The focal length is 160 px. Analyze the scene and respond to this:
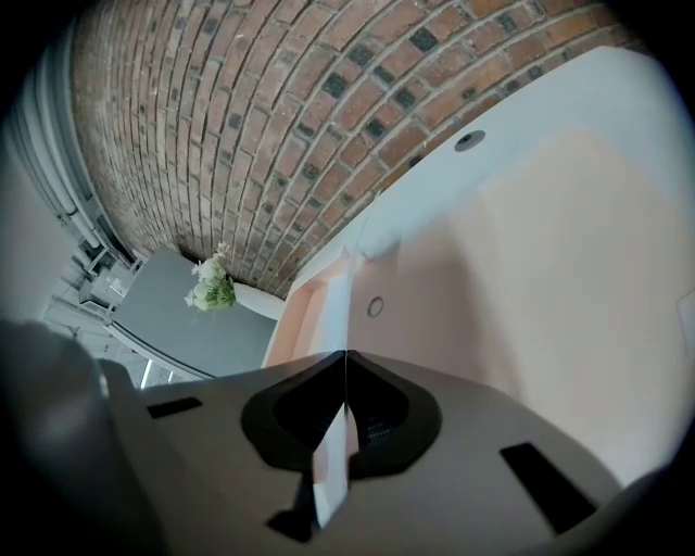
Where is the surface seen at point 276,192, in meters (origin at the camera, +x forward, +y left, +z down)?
(0.433, 0.211, -0.236)

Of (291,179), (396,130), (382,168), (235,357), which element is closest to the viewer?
(396,130)

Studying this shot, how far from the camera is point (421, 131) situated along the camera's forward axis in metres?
0.262

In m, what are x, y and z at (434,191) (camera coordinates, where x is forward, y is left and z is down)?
(0.221, -0.131, -0.125)

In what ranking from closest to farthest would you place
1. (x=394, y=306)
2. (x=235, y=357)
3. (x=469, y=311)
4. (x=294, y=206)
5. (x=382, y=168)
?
(x=469, y=311) < (x=394, y=306) < (x=382, y=168) < (x=294, y=206) < (x=235, y=357)

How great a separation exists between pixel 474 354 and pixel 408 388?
2.79 inches

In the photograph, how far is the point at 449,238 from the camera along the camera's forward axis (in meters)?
0.164

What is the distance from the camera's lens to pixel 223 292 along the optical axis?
41.3 cm

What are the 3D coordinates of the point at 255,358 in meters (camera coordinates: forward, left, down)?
(0.755, 0.493, 0.451)

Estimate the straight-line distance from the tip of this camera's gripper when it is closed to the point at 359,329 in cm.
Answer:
11.0

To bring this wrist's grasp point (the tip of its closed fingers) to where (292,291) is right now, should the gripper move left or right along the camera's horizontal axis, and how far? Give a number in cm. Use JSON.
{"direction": "left", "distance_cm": 12.3}

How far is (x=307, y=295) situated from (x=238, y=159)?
0.421 meters

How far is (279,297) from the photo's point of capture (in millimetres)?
1034

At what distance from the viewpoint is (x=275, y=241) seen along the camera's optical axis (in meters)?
0.606

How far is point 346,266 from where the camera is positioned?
0.938 feet

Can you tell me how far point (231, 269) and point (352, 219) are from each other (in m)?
0.801

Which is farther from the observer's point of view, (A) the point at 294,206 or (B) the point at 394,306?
(A) the point at 294,206

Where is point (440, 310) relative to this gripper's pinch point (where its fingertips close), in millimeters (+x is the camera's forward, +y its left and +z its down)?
(29, -89, -21)

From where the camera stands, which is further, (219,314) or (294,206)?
(219,314)

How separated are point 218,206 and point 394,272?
25.55 inches

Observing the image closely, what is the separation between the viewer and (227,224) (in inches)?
22.03

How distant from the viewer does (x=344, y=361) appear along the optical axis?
0.101m

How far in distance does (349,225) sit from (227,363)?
0.863 m

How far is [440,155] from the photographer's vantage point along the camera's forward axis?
25.2cm

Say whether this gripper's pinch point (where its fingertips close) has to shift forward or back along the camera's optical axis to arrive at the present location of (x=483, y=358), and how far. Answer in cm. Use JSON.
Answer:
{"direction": "back", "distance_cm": 1.8}

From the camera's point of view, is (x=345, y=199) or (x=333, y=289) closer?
(x=333, y=289)

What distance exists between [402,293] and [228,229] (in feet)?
2.337
